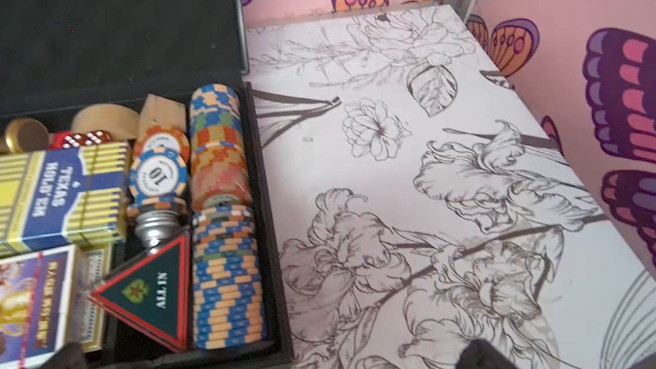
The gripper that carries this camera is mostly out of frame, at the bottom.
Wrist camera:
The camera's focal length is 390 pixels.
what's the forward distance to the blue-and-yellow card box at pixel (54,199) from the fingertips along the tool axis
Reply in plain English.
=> About 143 millimeters.
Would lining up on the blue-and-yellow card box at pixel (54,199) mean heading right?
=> Nope.
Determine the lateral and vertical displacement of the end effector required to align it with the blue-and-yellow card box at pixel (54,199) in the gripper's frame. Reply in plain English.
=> Move 141 millimeters to the left and 52 millimeters down.
